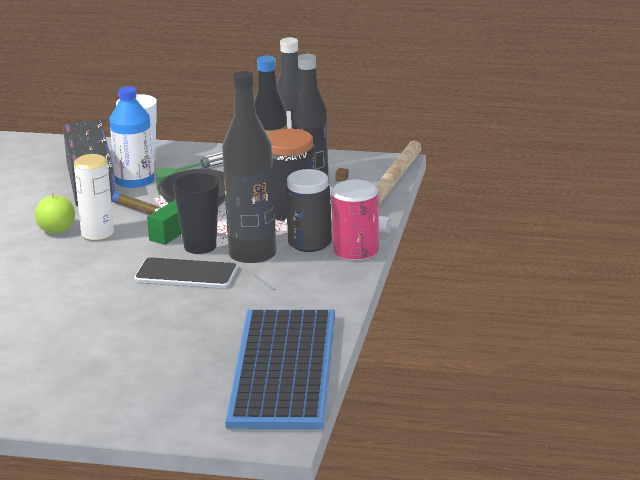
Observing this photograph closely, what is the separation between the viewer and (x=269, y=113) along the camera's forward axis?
112.91 inches

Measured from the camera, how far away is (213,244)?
9.003 feet

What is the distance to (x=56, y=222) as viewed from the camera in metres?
2.788

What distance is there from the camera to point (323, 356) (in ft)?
7.942

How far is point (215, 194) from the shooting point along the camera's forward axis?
8.862 feet

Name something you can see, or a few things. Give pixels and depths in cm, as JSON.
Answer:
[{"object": "screwdriver", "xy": [207, 162], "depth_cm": 302.0}, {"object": "bottle", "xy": [248, 180], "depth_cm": 264.3}]

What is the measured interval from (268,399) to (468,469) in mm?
1402

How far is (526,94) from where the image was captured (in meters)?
5.469

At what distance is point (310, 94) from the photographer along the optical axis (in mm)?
2867

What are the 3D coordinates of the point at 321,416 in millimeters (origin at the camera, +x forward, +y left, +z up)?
(2284, -2, -233)

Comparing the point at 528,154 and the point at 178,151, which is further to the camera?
the point at 528,154

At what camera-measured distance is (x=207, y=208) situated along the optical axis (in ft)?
8.857

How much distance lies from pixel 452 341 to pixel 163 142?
1220 mm

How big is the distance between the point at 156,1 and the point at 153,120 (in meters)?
3.439

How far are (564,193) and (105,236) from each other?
227.7 centimetres

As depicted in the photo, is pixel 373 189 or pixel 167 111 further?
pixel 167 111

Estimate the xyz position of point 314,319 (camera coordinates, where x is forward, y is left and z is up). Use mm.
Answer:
(2515, 8, -116)
